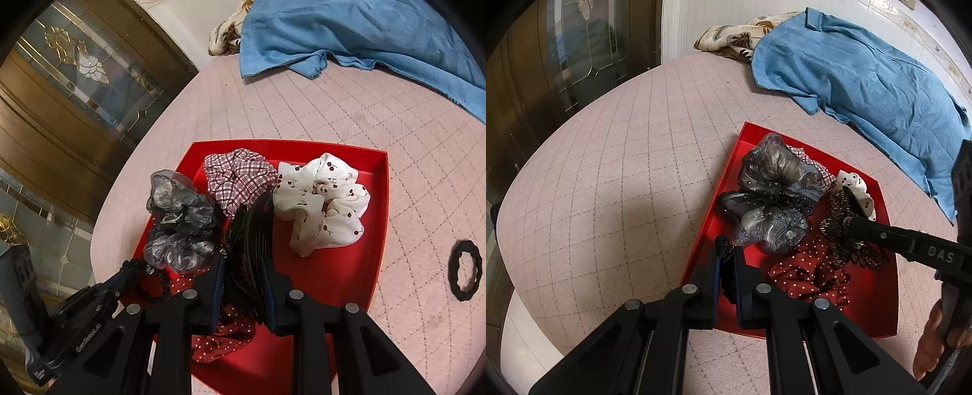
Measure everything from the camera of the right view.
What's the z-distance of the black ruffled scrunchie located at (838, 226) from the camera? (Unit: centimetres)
16.2
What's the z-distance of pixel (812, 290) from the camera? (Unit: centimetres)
12.6
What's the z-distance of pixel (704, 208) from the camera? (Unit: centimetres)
19.2
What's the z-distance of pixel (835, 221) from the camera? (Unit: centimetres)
16.8
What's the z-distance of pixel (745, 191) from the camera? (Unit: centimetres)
16.2
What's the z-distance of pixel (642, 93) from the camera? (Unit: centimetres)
32.6
